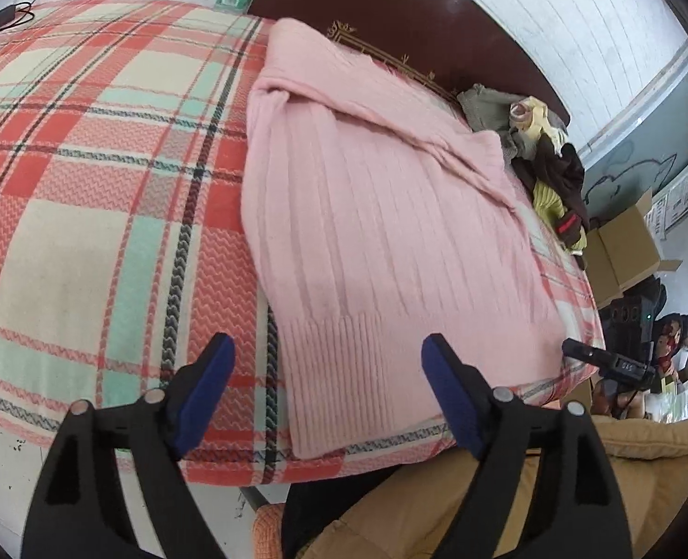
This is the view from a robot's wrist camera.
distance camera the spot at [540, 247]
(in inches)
17.2 inches
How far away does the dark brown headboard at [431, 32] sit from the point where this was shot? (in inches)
15.2 inches
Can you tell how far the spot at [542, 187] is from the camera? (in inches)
20.0 inches
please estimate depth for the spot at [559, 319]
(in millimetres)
354 millimetres
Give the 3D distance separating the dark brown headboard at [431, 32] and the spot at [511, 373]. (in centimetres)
59.2 centimetres
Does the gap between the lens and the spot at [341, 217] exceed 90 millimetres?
yes
